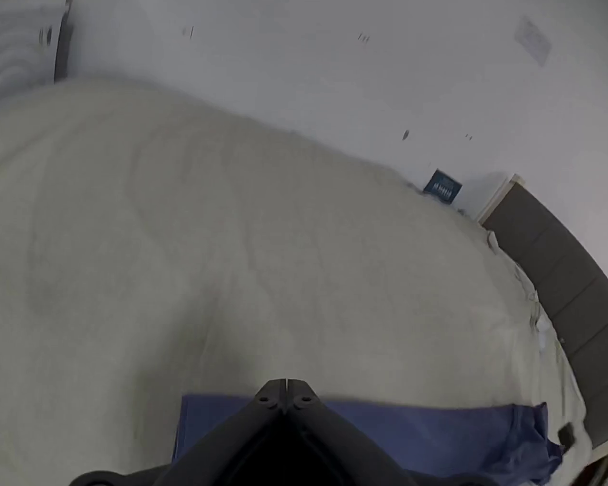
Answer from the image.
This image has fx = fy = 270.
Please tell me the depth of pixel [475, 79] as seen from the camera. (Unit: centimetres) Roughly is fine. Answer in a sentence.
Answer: Along the camera's viewing axis, pixel [475, 79] is 89 centimetres out.
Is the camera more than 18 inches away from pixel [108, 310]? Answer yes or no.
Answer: No
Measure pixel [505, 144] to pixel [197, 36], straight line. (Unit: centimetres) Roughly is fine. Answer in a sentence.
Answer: A string stretched from pixel [505, 144] to pixel [197, 36] would measure 144 centimetres.
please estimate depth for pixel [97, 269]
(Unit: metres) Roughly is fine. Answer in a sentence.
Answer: The estimated depth of pixel [97, 269] from the camera is 0.24 metres.
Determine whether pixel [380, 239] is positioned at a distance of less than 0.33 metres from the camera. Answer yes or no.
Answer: No
